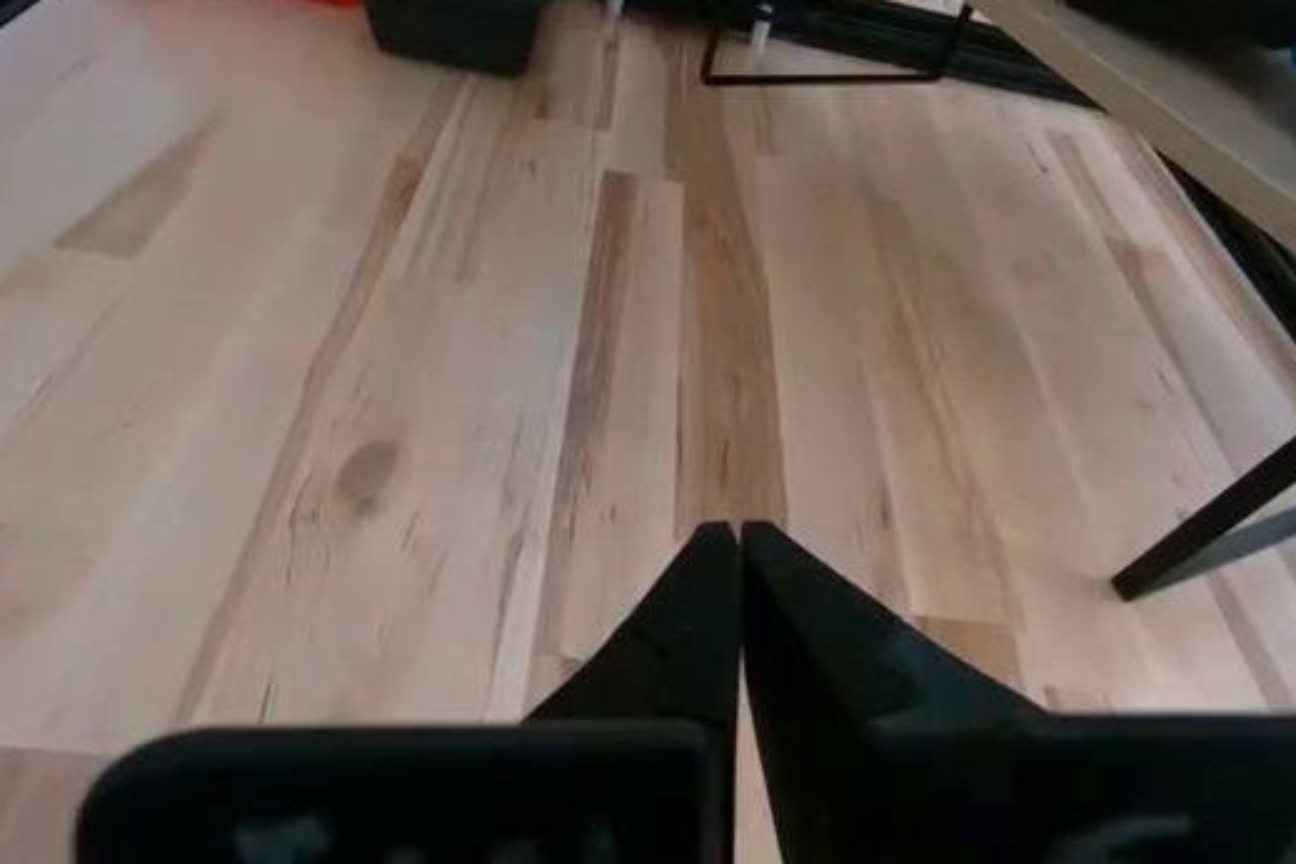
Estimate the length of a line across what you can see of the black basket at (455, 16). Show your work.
True span ≈ 9.6 cm
Edge pixels: (370, 19), (538, 19)
Span in the image = 538 − 370 = 168 px
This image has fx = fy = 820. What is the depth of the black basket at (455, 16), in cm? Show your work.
Depth = focal length × true span / span in the image = 820 × 9.6 / 168 = 46.9 cm
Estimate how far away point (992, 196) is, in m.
0.51
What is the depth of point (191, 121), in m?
0.40
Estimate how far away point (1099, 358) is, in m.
0.42
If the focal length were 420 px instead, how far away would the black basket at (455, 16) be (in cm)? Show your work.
Depth = focal length × true span / span in the image = 420 × 9.6 / 168 = 24.0 cm
